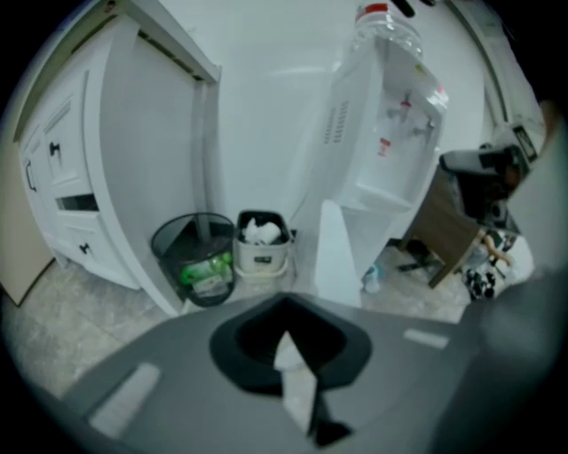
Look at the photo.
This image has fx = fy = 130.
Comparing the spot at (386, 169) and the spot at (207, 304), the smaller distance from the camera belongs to the spot at (386, 169).
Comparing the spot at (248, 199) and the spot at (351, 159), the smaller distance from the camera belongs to the spot at (351, 159).
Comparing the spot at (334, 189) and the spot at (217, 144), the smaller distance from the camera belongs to the spot at (334, 189).
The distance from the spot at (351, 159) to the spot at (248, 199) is 47 cm.
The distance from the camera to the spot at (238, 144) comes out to 47 cm.
